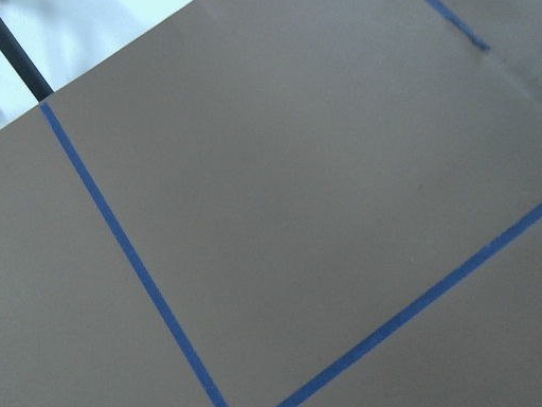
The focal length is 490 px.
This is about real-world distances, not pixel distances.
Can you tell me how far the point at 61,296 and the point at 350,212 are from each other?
0.284 meters

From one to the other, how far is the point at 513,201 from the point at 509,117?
0.085m

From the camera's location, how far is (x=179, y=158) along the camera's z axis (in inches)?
19.44

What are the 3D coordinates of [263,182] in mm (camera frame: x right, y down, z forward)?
(-8, -20, 479)

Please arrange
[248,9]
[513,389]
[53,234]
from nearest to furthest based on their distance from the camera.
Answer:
[513,389]
[53,234]
[248,9]

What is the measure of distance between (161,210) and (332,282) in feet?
0.584

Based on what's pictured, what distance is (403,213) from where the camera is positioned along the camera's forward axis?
18.02 inches

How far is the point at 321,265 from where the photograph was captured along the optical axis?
0.449 m

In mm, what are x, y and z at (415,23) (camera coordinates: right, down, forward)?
(150, -187, 518)

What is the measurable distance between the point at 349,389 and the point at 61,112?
1.314 feet

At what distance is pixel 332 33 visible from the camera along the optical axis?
523mm

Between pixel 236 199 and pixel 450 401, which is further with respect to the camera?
pixel 236 199

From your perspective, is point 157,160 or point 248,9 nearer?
point 157,160

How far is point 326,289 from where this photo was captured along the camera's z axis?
1.451 feet

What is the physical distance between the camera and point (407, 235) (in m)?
0.451

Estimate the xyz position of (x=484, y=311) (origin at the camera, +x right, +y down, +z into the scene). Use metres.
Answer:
(0.180, 0.091, 0.426)

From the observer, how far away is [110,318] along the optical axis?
0.450 meters

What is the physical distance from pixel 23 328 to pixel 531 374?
1.461ft

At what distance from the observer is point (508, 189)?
0.456 metres

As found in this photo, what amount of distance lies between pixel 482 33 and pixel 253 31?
0.771 ft

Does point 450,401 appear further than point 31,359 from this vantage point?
No

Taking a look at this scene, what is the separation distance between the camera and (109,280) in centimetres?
46.2

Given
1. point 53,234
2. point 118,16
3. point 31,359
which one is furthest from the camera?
point 118,16
